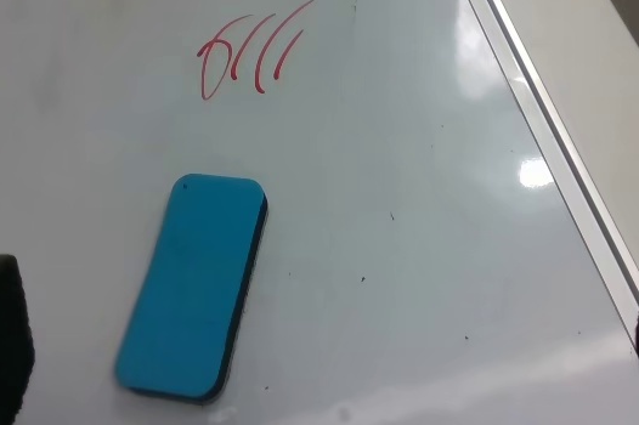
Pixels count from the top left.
Can you tell me the distance from the gripper's fingers to the eraser in cm?
Close to 26.8 cm.
Can you tell me the distance from the gripper's fingers to the notes in cm?
Close to 37.0 cm.
